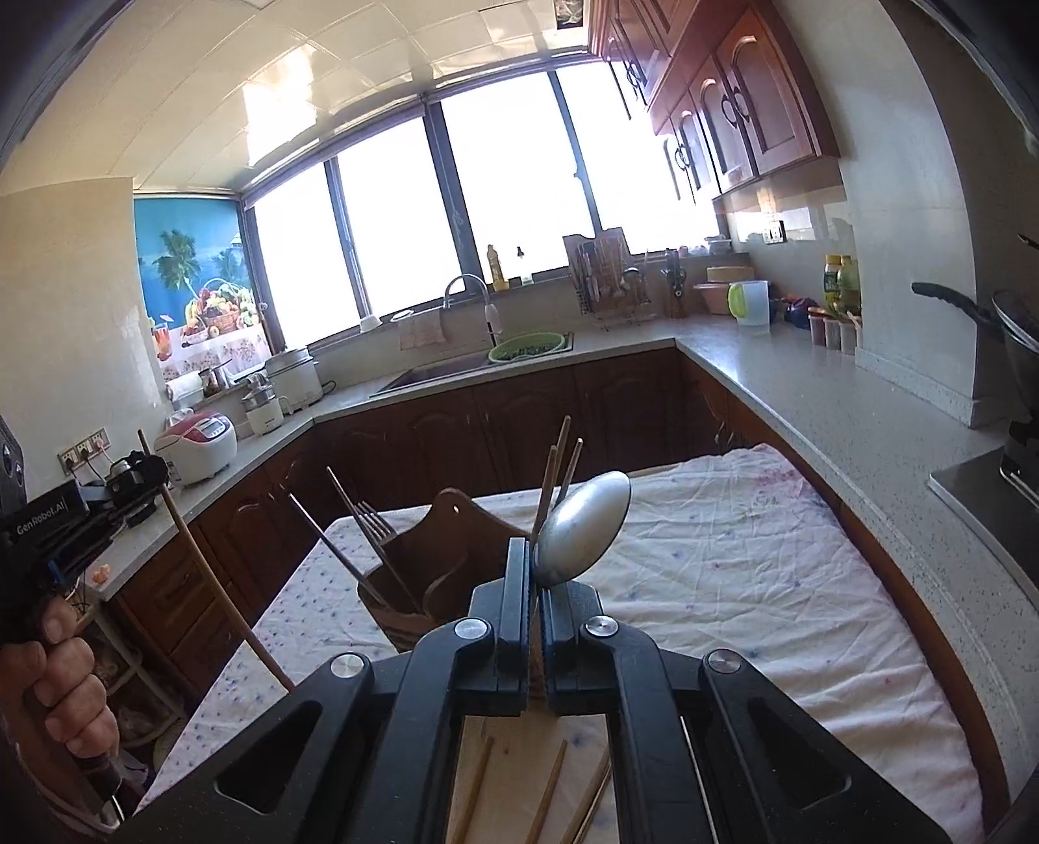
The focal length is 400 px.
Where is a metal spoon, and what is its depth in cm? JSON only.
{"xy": [582, 526], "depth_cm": 9.9}
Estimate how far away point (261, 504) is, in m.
1.146
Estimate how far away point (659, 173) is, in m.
1.506
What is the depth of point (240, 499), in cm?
105.4
